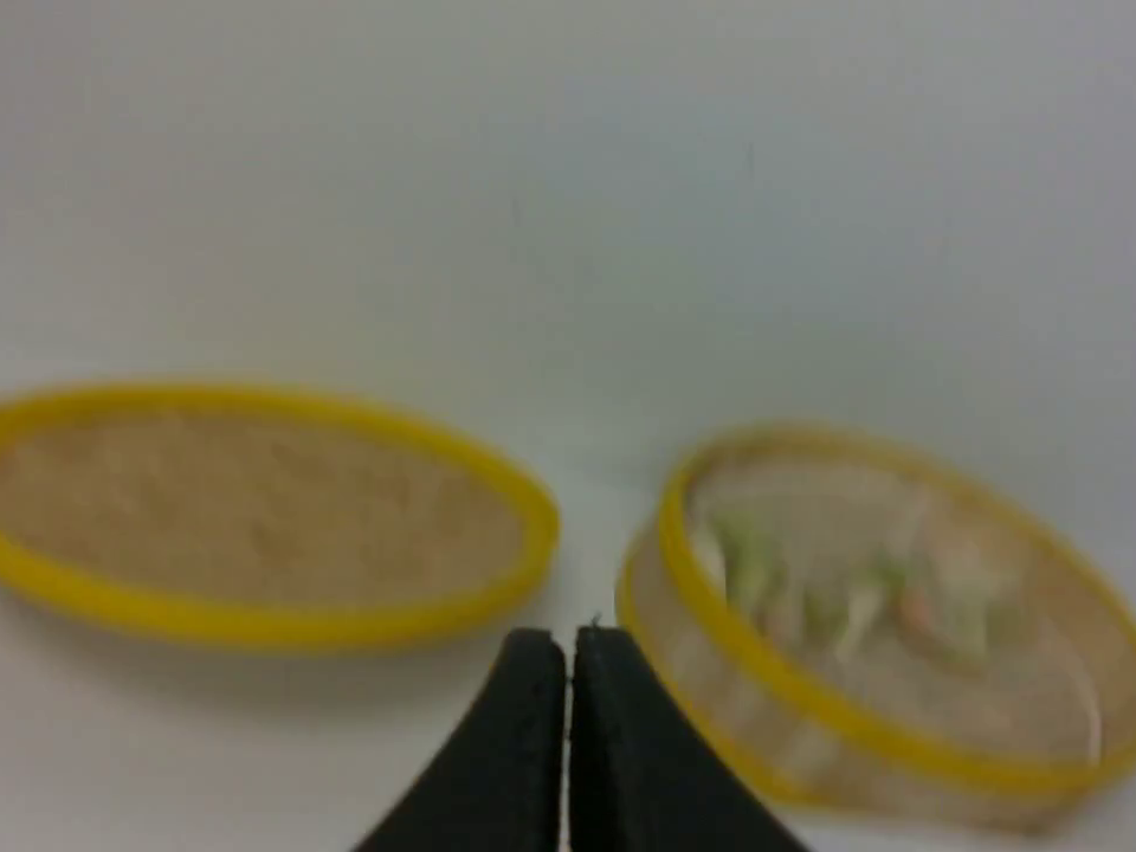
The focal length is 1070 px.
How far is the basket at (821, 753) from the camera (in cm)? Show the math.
Physical span: about 22.0 cm
Edges: (657, 515), (1114, 781)
Span in pixels = sqrt((1114 - 657)^2 + (781 - 515)^2) = 529 px
Depth = focal length * physical span / span in pixels = 1070 * 22.0 / 529 = 44.5 cm
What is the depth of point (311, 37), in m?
0.50
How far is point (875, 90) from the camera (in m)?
0.51
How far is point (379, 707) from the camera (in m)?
0.43
